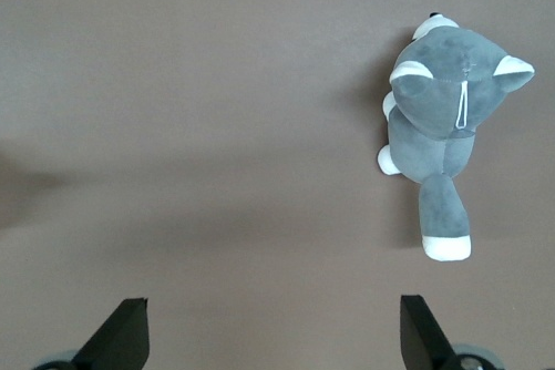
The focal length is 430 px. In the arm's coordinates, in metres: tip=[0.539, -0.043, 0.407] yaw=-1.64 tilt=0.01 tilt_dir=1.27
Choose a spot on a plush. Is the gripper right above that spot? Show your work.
Plush: pixel (451, 79)
Spot straight below the gripper: (295, 157)
Offset right in the picture ≈ 0.154 m
Offset up in the picture ≈ 0.096 m
Picture right, in the arm's axes = (cos(yaw), sin(yaw)) = (cos(-1.64), sin(-1.64)) = (-0.069, -0.998)
Picture up, in the arm's axes = (-sin(yaw), cos(yaw)) = (0.998, -0.069)
Move = offset right × picture right + offset up × picture up = 0.154 × (-0.069, -0.998) + 0.096 × (0.998, -0.069) = (0.085, -0.160) m
New position = tip + move = (0.539, -0.043) + (0.085, -0.160) = (0.624, -0.203) m
Length of the move = √(0.085² + (-0.160)²) = 0.181 m
Lined up (within 0.02 m)? 0.181 ≥ 0.02, so no
